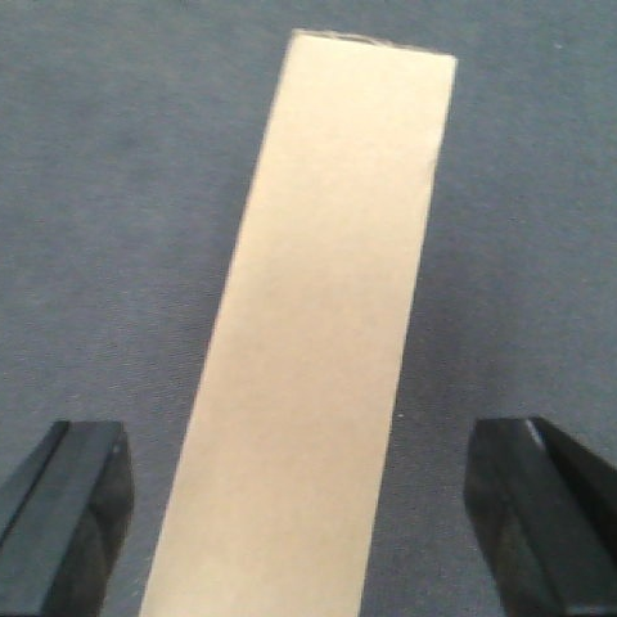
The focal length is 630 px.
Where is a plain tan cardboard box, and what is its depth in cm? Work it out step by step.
Pixel: (268, 526)
Edge pixels: (217, 321), (400, 355)
Apparent size = sqrt((400 - 217)**2 + (355 - 321)**2) = 186 px
True size ~ 5.2 cm
Distance from the camera = focal length * true size / apparent size = 630 * 5.2 / 186 = 17.6 cm
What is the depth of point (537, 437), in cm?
10.2
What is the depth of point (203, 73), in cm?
37.9
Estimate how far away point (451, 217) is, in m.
0.35
